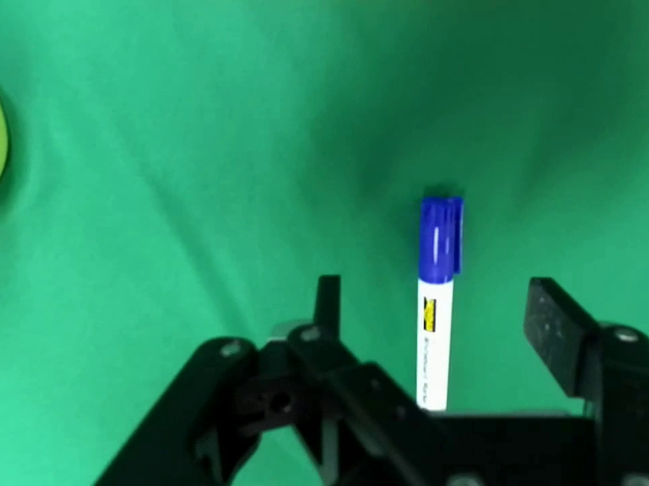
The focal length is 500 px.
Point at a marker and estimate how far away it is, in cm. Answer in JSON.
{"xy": [435, 345], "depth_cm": 24.0}
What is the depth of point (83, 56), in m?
0.185
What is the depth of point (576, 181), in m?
0.223
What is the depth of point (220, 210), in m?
0.216
